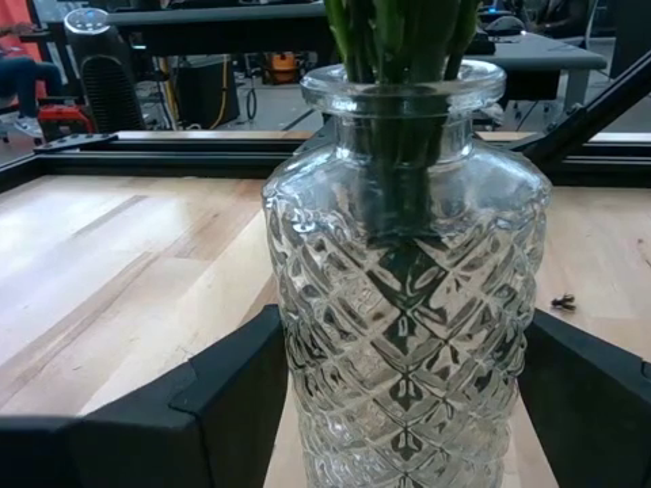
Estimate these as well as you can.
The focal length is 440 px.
What's the distance to pixel [528, 286] from the camera position, in centimetres? No need to be exact. Return JSON. -> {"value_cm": 8}
In this picture, how far from the camera is pixel [232, 395], in centimetres? No need to be exact. Return JSON. -> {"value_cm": 7}
How far does the camera sit from pixel [179, 149], in centimetres? No need to be exact. Return JSON. -> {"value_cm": 49}
